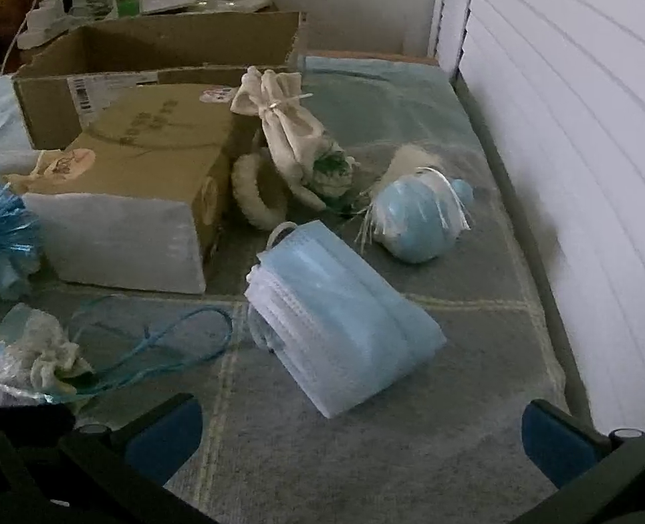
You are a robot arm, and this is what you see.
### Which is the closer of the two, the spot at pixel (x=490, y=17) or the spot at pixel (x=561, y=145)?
spot at pixel (x=561, y=145)

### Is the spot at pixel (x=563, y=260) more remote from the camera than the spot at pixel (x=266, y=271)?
Yes.

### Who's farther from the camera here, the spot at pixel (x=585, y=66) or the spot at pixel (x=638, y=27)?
spot at pixel (x=585, y=66)

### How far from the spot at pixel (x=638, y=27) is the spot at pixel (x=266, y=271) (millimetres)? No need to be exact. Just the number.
201

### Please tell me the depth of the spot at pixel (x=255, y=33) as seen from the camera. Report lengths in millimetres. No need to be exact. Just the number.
415

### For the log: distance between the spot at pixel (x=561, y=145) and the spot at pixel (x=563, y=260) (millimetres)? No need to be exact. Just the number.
69

